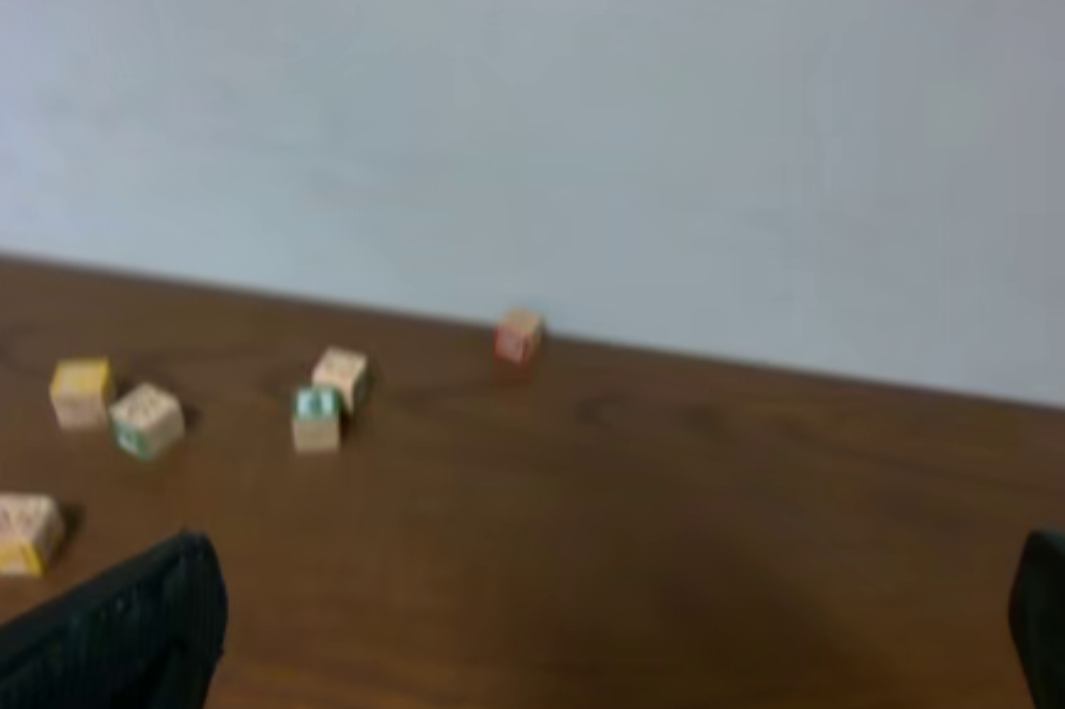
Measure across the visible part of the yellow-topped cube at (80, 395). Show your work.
Real size ≈ 4.6 cm
Endpoints: (80, 359), (80, 428)
Size in the image = 428 - 359 = 69 px
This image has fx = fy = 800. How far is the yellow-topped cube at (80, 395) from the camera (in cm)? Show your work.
Depth = focal length · real size / size in the image = 800 · 4.6 / 69 = 53.3 cm
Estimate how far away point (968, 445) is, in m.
0.66
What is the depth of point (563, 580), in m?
0.50
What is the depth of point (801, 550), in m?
0.55
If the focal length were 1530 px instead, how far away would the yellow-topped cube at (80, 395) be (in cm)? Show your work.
Depth = focal length · real size / size in the image = 1530 · 4.6 / 69 = 102.0 cm
